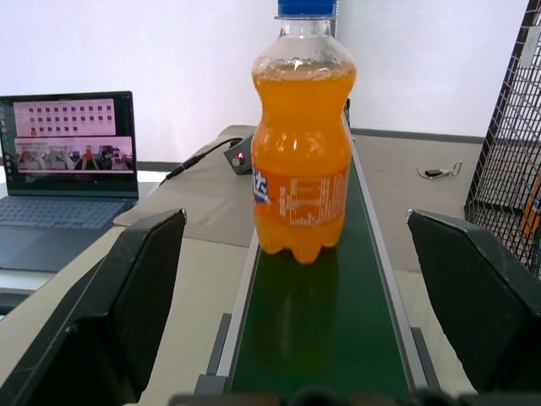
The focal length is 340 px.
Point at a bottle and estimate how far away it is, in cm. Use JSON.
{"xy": [303, 144], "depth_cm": 18.8}
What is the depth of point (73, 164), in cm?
71.0
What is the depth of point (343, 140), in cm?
19.9
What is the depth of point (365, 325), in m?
0.17
